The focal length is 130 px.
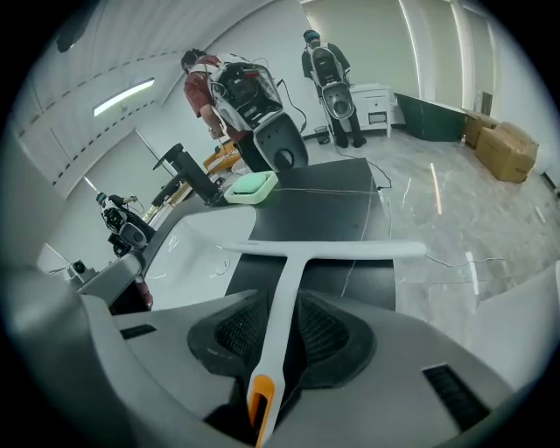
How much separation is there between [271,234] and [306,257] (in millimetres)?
72

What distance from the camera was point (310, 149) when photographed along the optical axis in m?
2.21

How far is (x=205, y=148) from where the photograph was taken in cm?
317.8

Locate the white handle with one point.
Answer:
[283, 292]

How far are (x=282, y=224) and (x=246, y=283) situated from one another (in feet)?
0.33

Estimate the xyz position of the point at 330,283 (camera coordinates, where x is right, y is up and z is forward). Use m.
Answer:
(0.050, -0.061, 0.127)

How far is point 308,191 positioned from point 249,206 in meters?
0.12

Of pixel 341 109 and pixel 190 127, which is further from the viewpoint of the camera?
pixel 190 127

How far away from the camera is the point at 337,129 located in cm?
158.8

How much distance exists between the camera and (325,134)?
6.669ft

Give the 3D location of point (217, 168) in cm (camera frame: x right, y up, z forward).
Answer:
(-164.5, 142.6, 299.6)

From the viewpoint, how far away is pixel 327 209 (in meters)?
0.19

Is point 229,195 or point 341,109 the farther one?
point 341,109

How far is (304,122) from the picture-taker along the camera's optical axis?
2.24 meters

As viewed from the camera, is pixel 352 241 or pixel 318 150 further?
pixel 318 150

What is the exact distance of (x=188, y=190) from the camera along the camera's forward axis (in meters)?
2.90

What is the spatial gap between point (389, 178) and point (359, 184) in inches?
57.07

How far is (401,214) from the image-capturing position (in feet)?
2.87
